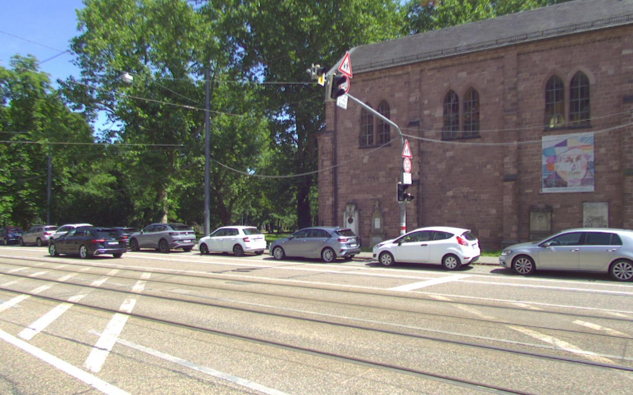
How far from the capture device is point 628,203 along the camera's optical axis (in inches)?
743

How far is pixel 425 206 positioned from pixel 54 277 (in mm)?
16836

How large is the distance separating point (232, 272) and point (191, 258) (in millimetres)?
8551

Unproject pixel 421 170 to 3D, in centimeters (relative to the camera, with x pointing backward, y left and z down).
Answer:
(-2372, -540, -132)

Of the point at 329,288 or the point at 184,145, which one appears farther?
the point at 184,145

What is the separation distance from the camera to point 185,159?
3770 centimetres

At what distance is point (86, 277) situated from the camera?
1390cm

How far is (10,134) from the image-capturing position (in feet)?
158

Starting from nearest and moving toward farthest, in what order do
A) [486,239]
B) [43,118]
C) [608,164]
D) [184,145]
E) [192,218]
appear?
[608,164] → [486,239] → [184,145] → [43,118] → [192,218]

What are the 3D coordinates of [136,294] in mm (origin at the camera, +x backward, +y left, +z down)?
(-9948, 3969, 2087)

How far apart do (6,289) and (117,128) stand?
25.3 m

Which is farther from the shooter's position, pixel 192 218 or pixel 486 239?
pixel 192 218

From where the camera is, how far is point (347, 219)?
25.3 m

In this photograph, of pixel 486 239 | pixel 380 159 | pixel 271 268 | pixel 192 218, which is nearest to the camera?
pixel 271 268

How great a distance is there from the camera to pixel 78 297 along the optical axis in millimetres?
9658

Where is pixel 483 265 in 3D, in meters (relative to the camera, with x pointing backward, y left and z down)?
(-17.35, -6.32, 2.50)

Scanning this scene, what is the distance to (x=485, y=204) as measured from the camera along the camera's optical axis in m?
22.1

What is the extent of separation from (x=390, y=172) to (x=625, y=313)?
16.9m

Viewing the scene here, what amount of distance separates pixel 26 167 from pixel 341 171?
38.8 metres

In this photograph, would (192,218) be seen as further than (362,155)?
Yes

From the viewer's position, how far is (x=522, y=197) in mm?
21450

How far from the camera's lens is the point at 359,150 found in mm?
25470

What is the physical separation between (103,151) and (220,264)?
78.6 ft
